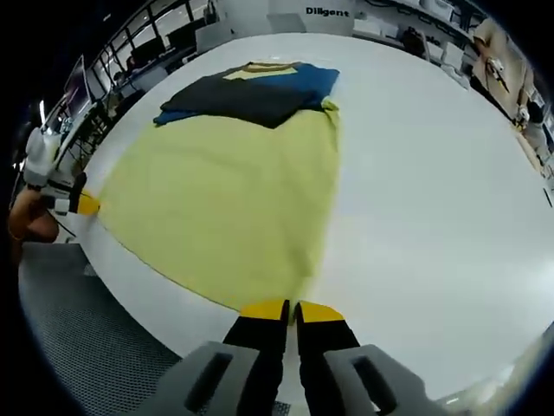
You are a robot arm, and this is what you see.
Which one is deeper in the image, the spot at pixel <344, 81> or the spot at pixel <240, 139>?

That's the spot at pixel <344, 81>.

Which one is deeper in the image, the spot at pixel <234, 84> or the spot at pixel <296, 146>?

That's the spot at pixel <234, 84>.

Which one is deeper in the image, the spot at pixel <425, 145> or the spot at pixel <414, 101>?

That's the spot at pixel <414, 101>.

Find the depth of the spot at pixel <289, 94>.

Looks like 21.7 centimeters.

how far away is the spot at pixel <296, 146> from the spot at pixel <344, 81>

20.4 centimeters or so.

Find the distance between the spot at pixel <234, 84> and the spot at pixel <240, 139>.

I get 17.6 centimeters.

